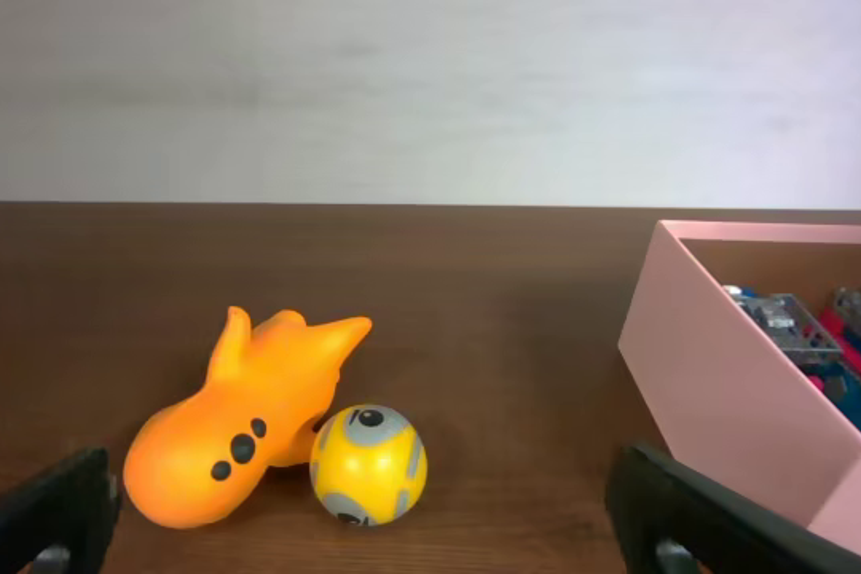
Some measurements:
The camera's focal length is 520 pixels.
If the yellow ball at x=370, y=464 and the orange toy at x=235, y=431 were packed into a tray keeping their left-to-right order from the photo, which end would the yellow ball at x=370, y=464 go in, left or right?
right

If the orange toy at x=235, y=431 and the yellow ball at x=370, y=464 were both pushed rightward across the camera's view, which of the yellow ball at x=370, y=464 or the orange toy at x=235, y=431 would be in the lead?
the yellow ball

